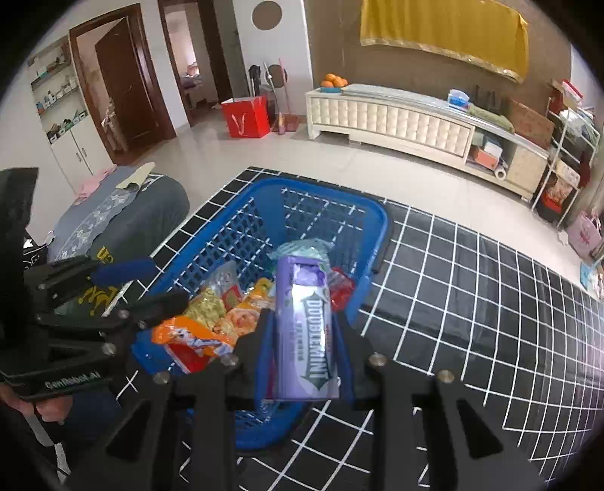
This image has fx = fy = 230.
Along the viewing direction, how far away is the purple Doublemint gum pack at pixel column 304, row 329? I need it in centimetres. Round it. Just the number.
10
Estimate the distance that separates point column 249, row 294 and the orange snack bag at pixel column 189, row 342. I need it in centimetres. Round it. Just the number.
10
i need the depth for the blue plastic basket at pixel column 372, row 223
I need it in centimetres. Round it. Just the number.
23
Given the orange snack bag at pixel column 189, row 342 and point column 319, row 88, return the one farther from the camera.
point column 319, row 88
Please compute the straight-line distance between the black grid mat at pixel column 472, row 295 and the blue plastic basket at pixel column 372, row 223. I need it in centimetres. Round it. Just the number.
21
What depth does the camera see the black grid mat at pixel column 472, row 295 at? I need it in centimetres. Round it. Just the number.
27
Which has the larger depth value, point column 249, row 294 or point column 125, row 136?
point column 125, row 136
